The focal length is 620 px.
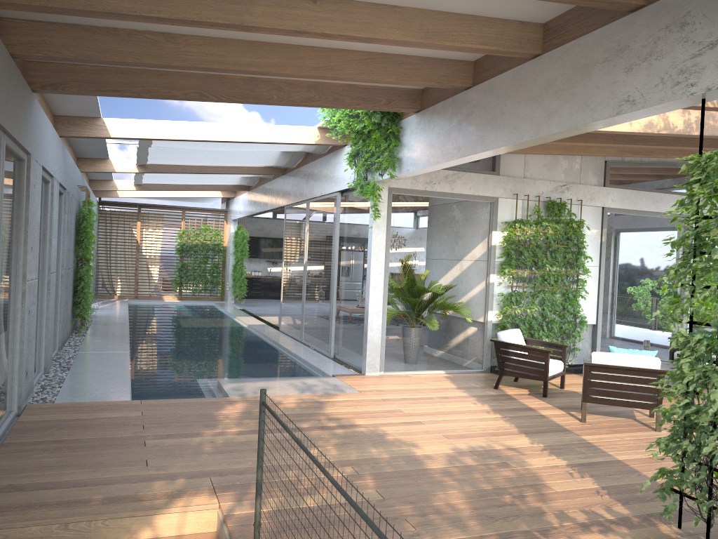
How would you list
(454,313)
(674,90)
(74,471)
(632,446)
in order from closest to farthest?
(674,90) → (74,471) → (632,446) → (454,313)

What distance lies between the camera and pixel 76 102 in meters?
7.67

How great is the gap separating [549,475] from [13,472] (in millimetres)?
3957

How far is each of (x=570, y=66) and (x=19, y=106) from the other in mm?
4526

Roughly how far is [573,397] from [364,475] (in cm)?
417

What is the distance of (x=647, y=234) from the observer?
10.5 metres

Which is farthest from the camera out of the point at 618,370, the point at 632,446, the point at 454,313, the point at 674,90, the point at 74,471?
the point at 454,313

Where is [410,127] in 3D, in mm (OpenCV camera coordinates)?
(631, -1738, 7611)

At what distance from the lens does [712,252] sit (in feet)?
11.9

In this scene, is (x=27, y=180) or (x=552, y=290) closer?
(x=27, y=180)

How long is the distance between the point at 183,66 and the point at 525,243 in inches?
233

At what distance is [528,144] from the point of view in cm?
555

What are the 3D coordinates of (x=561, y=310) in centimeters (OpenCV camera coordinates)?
(317, 64, 970)

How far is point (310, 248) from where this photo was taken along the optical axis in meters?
11.6

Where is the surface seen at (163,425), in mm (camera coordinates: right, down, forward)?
(-1801, 1439, 5734)

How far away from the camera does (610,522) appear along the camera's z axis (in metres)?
4.01

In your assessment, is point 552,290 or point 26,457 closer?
point 26,457

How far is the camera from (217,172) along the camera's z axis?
13.3m

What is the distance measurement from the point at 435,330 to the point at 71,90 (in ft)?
18.5

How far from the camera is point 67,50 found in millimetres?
4999

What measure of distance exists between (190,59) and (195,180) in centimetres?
1106

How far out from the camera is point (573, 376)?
30.9ft

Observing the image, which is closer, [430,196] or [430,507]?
[430,507]
